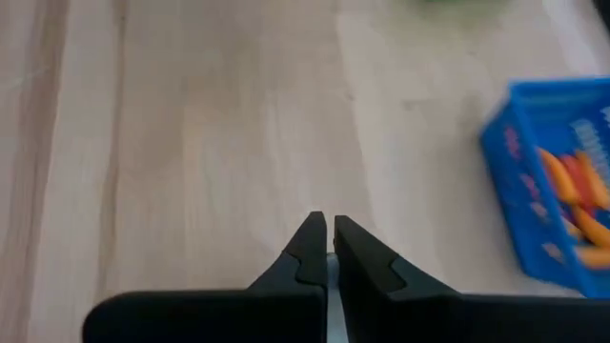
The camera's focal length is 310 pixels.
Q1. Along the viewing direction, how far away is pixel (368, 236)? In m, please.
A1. Around 0.09 m.

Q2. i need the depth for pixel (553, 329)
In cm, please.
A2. The camera is 4 cm from pixel (553, 329).

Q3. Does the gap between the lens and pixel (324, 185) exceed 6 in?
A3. yes

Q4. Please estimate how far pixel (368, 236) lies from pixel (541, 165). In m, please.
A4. That's roughly 0.18 m.

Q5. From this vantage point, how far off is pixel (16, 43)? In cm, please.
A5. Roughly 25 cm from the viewpoint.

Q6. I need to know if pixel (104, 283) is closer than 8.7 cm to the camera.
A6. no

